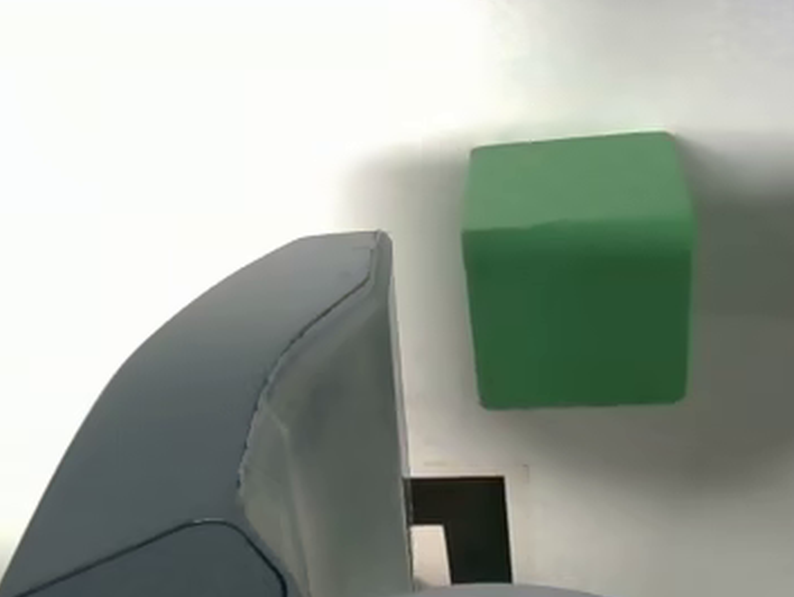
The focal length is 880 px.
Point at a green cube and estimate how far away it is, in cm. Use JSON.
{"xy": [579, 270], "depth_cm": 15.0}
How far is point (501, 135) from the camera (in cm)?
18.3
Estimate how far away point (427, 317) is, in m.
0.21
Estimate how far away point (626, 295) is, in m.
0.15
